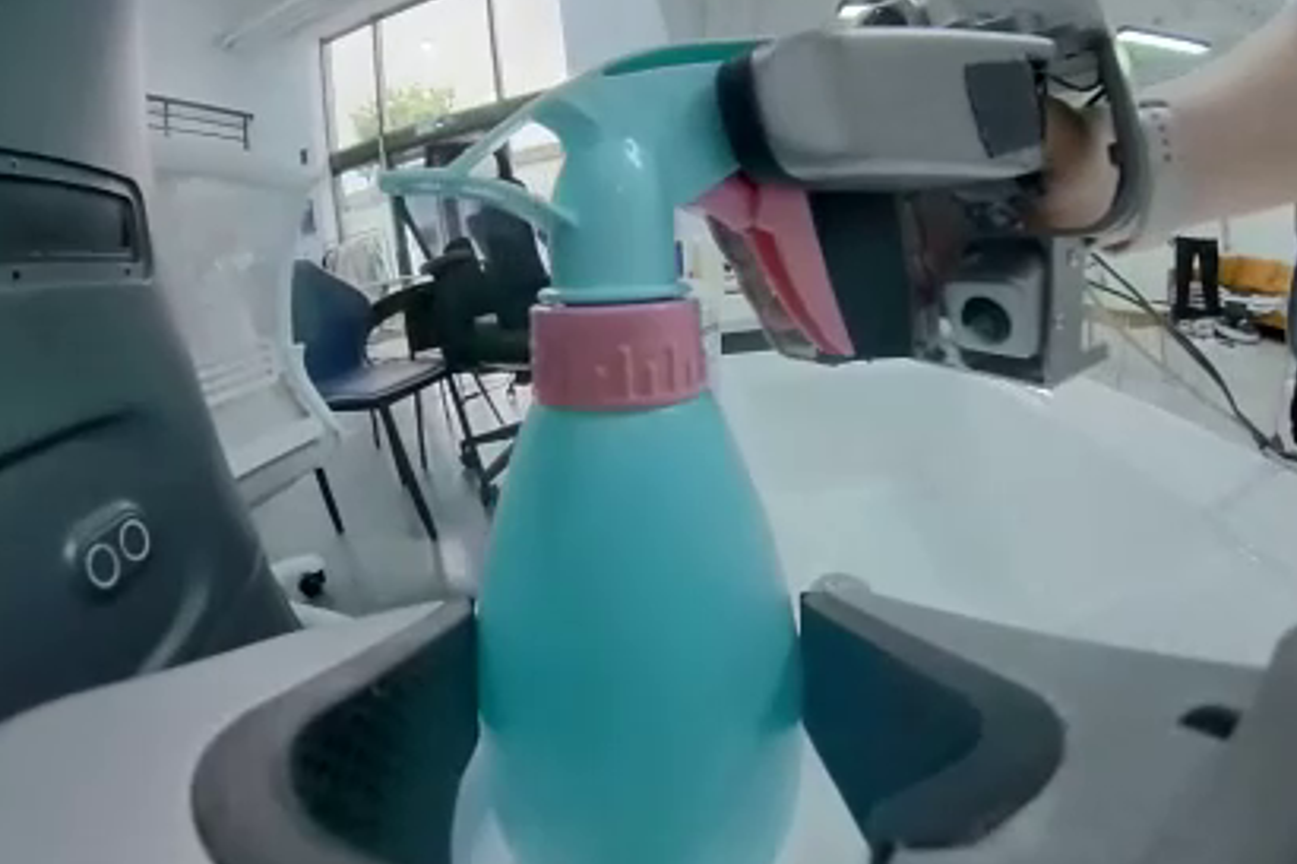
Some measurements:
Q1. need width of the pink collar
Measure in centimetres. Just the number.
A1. 2.0

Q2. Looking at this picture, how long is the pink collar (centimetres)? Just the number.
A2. 3.5

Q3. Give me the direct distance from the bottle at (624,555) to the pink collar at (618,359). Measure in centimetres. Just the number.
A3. 3.7

